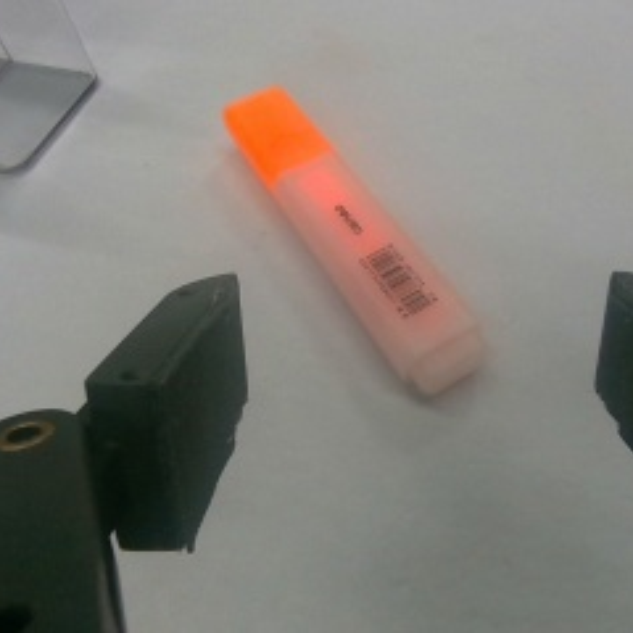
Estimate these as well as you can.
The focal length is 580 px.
gripper opening for the orange highlighter - 2.3 centimeters
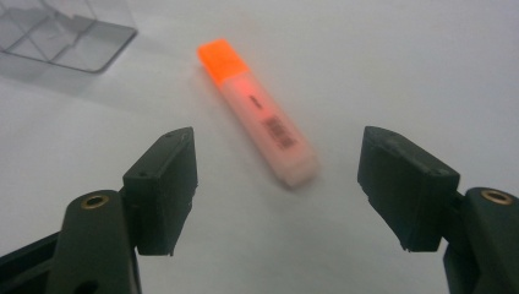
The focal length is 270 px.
gripper opening for the highlighter - 2.2 centimeters
